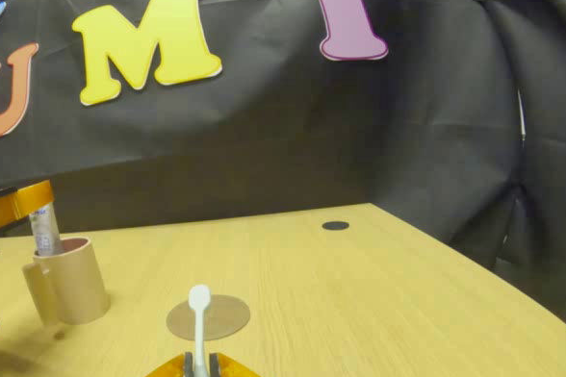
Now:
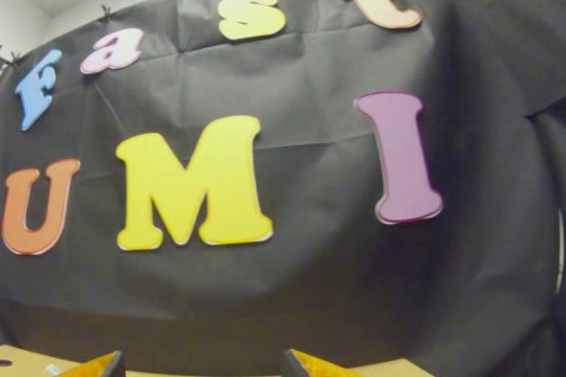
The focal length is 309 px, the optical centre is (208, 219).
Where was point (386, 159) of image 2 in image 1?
[327, 8]
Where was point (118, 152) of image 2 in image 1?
[74, 26]
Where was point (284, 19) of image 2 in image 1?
out of view
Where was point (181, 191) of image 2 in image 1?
[134, 45]
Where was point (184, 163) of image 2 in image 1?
[135, 23]
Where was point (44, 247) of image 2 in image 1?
[12, 125]
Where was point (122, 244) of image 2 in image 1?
[85, 100]
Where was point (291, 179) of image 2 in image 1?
[237, 25]
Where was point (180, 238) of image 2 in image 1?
[137, 84]
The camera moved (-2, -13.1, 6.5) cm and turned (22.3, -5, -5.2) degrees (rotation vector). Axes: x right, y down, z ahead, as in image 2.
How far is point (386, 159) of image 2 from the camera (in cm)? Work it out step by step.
Same point in image 1: (327, 8)
Lens distortion: too large to triangulate
Depth by eye ≈ 52.1 cm
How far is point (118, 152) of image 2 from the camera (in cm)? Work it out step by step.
Same point in image 1: (74, 26)
Lens distortion: too large to triangulate
Depth by eye ≈ 77.3 cm
